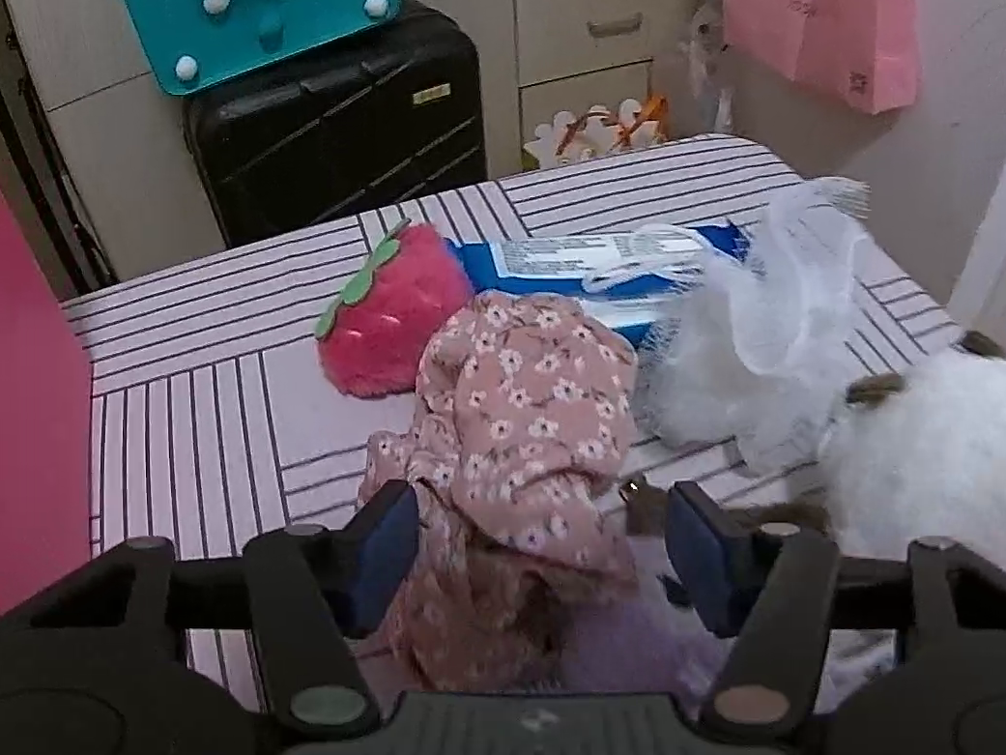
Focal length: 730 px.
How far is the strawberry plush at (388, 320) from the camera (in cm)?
26.4
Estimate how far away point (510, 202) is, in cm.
34.6
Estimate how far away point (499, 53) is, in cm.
106.6
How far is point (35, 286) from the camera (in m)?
0.225
